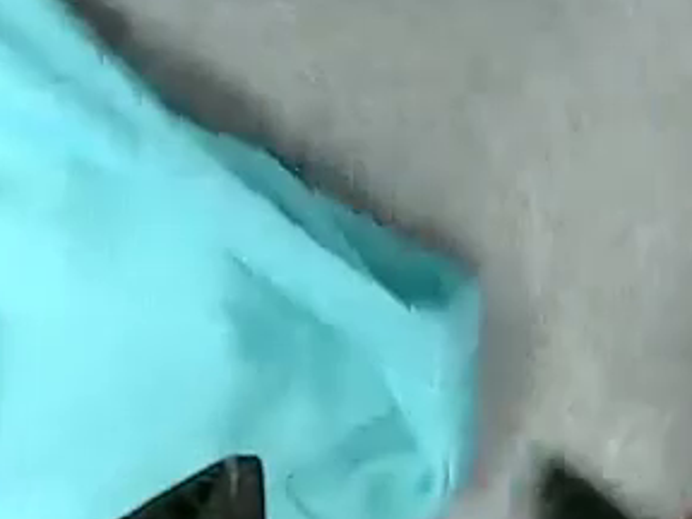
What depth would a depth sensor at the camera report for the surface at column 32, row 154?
about 249 mm

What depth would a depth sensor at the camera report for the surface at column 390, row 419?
about 256 mm

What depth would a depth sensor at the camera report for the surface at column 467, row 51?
about 250 mm

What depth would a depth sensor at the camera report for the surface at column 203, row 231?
about 252 mm

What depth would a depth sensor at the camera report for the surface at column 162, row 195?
about 251 mm

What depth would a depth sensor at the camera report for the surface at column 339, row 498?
about 257 mm

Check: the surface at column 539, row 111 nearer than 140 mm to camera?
no

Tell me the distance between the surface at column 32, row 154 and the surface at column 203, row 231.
about 43 mm

